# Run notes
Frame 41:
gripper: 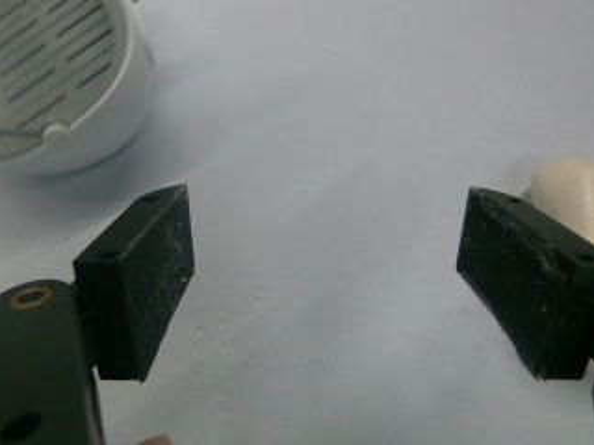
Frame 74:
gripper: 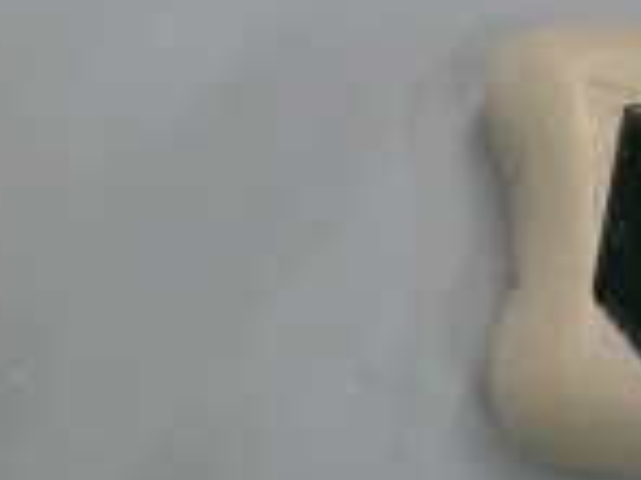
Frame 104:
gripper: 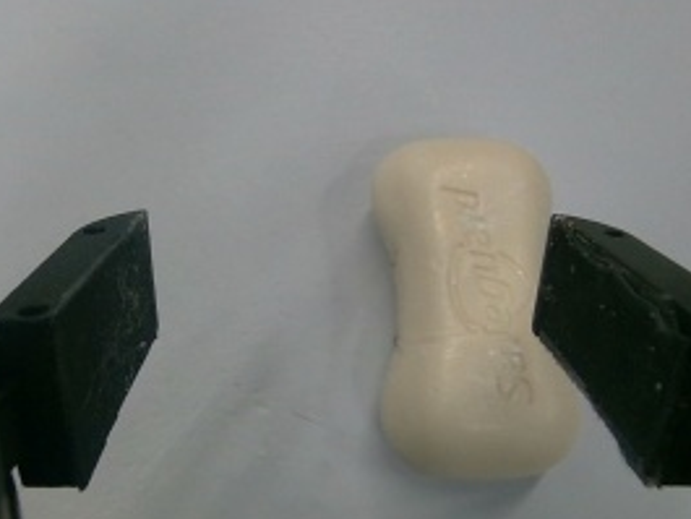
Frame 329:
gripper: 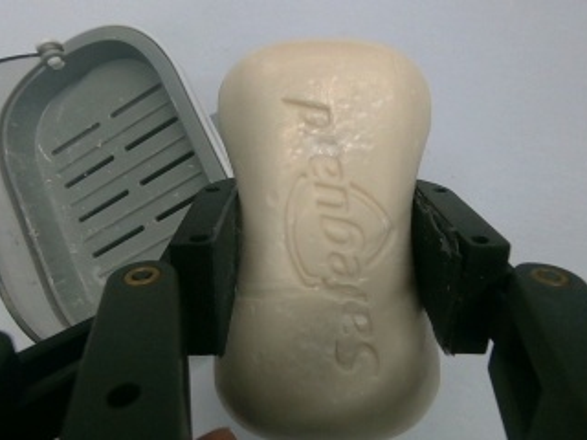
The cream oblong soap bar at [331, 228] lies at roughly 83 mm from the camera.
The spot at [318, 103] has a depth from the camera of 82 mm.
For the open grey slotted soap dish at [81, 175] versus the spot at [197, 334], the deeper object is the open grey slotted soap dish at [81, 175].
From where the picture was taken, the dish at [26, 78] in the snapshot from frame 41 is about 175 mm away.
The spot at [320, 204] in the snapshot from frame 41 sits 191 mm from the camera.
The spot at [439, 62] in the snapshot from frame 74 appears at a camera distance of 226 mm.
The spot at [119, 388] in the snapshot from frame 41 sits 154 mm from the camera.
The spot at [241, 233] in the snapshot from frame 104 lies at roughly 178 mm from the camera.
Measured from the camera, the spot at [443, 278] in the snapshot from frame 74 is 211 mm away.
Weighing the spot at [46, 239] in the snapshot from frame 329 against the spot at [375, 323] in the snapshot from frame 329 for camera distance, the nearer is the spot at [375, 323] in the snapshot from frame 329.
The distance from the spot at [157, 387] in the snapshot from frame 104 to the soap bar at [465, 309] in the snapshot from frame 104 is 91 mm.
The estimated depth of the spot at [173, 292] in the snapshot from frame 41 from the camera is 96 mm.
